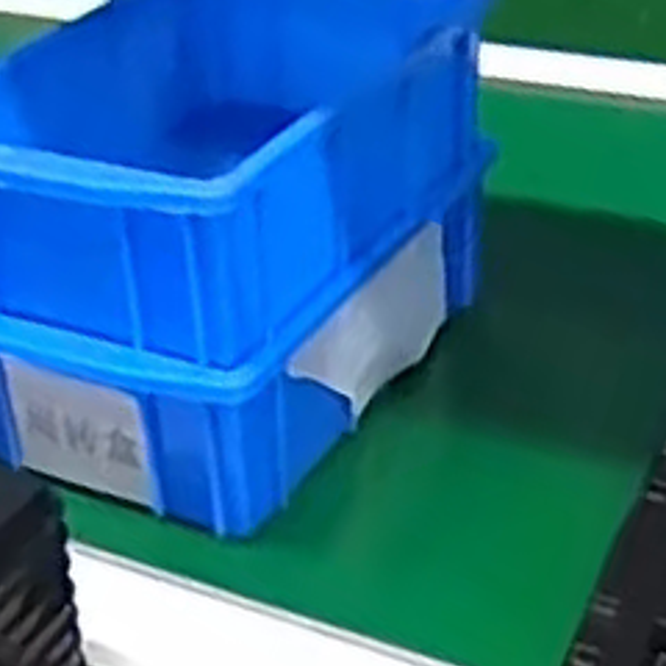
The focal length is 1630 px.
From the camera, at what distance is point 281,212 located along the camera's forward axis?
481 millimetres

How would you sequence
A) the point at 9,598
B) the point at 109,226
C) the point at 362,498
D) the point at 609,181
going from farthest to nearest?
1. the point at 609,181
2. the point at 362,498
3. the point at 109,226
4. the point at 9,598

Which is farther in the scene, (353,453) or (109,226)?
(353,453)

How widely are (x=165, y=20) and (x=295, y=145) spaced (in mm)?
160

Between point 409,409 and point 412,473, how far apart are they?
2.4cm

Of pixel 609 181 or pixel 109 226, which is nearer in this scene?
pixel 109 226

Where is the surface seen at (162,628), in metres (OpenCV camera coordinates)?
(-0.046, 0.079, 0.441)

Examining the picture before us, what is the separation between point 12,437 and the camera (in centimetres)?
54.1

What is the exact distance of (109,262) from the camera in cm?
47.8

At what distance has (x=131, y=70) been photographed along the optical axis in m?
0.60

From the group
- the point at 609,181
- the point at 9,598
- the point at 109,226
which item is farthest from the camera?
the point at 609,181

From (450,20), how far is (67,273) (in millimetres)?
170

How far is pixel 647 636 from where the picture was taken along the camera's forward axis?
436mm

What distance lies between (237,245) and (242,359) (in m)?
0.04

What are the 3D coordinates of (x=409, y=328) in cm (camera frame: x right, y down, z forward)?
(2.6, -0.2, 57.3)

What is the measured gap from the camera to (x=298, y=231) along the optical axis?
0.49 metres

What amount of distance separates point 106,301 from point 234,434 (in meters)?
0.06

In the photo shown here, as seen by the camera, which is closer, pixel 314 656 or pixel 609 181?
pixel 314 656

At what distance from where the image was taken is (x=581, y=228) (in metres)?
0.71

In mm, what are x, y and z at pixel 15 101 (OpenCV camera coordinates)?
(-110, -80, 555)

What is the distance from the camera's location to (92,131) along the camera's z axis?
598mm

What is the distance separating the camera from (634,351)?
0.67 m

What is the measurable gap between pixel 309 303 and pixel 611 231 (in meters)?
0.25
